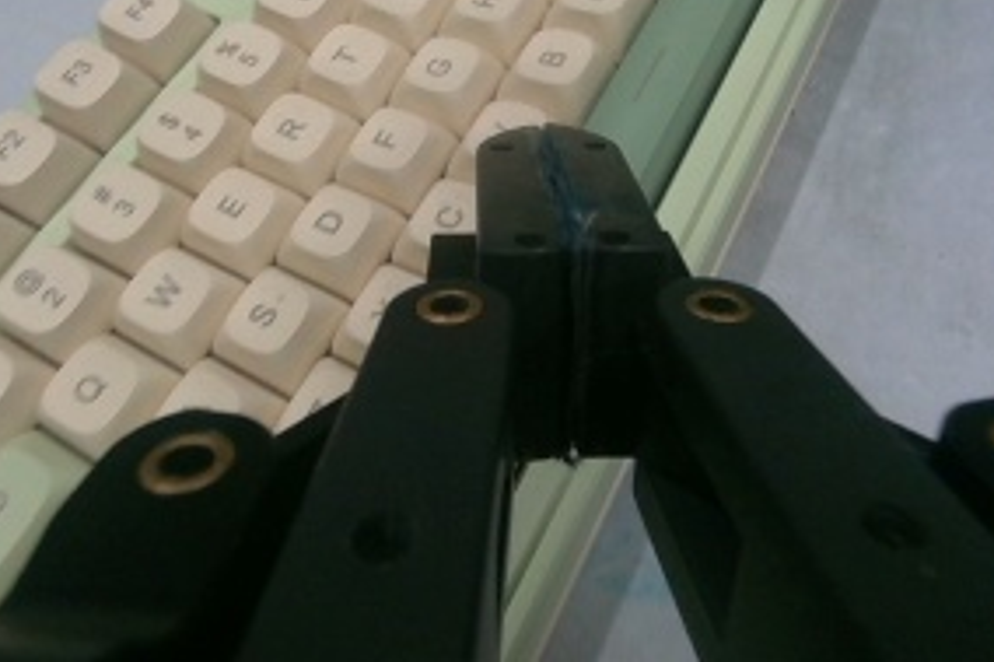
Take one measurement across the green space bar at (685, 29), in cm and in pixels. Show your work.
Real span ≈ 1.7 cm
Edges: (653, 12), (733, 54)
Span in pixels = √((733 − 653)² + (54 − 12)²) = 90 px
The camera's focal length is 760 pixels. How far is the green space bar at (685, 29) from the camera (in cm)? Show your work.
Distance from the camera = focal length × real span ÷ span in pixels = 760 × 1.7 ÷ 90 = 14.4 cm
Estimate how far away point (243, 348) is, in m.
0.12
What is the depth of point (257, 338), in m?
0.12
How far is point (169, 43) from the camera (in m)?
0.15
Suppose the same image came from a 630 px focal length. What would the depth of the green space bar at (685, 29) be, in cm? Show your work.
Distance from the camera = focal length × real span ÷ span in pixels = 630 × 1.7 ÷ 90 = 11.9 cm
